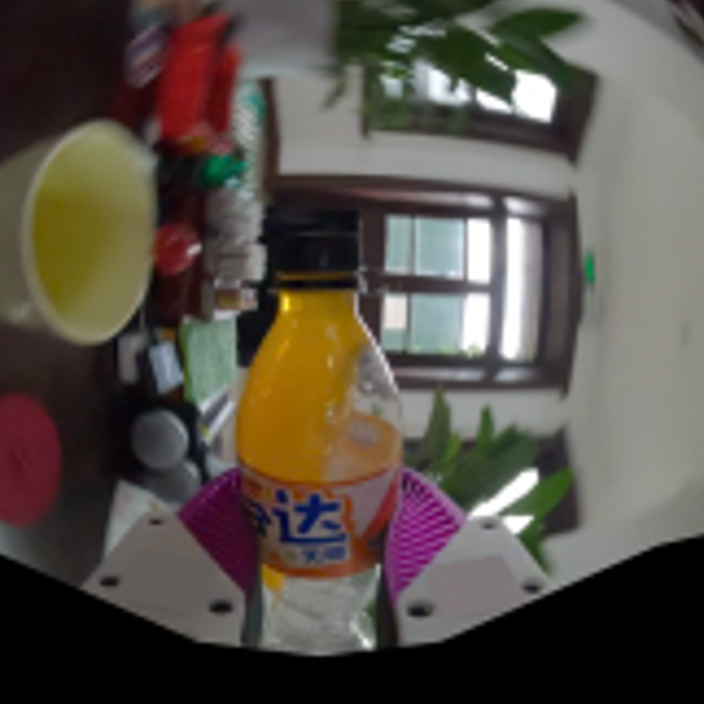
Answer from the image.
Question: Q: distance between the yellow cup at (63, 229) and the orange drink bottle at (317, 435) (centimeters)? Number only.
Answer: 17.4

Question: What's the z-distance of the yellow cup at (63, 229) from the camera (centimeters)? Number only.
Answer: 15.2

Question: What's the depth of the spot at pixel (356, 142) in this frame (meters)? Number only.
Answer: 3.007

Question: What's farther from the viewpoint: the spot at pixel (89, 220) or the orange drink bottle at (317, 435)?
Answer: spot at pixel (89, 220)

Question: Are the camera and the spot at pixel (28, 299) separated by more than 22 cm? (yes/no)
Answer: no

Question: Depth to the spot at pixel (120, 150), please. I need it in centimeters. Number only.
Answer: 13.5

